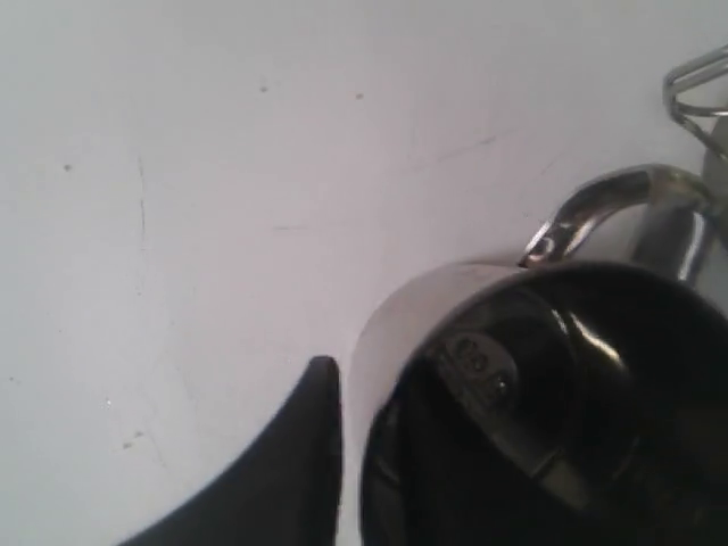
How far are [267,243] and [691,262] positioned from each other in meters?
0.133

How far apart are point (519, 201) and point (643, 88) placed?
5.6cm

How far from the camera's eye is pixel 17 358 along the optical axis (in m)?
0.160

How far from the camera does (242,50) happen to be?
167 millimetres

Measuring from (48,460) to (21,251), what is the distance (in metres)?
0.059

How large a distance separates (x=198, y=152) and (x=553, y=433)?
0.449 ft

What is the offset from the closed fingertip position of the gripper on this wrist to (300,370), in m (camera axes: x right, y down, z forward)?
(-0.020, 0.005, 0.049)

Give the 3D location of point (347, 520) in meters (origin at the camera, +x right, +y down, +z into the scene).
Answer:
(-0.005, 0.082, 0.170)

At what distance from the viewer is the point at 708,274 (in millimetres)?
180

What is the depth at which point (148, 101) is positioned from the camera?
0.164 metres

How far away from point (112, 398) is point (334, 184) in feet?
0.294

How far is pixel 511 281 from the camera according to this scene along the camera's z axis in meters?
0.167

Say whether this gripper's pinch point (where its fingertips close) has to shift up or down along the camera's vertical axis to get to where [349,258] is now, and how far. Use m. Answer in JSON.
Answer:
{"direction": "up", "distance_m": 0.029}

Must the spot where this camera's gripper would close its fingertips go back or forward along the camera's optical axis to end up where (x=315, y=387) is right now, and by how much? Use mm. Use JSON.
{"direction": "back", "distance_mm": 20}

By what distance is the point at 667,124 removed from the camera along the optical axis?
18.4cm

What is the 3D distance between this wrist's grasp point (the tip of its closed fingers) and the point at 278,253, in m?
0.064

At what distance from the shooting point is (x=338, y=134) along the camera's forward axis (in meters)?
0.171

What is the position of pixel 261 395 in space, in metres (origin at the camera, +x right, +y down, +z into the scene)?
(-0.030, 0.044, 0.167)

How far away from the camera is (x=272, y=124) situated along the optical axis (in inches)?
6.63

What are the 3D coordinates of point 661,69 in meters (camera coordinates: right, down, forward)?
(0.097, -0.058, 0.183)

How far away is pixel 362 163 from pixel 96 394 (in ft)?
0.337

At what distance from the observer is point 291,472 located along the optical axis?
0.245ft
